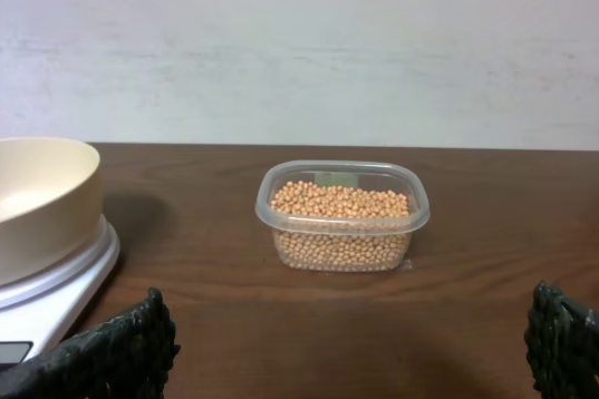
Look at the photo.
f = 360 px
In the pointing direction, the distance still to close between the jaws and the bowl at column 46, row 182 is 10 inches.
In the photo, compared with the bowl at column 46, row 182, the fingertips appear lower.
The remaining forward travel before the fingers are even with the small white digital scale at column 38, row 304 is 6 inches.
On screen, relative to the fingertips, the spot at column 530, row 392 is lower.
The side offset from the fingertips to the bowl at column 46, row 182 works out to 11 inches to the left.
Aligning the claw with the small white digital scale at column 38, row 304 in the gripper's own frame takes 9 inches to the left and 5 inches down.
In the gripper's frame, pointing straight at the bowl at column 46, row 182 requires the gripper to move down.
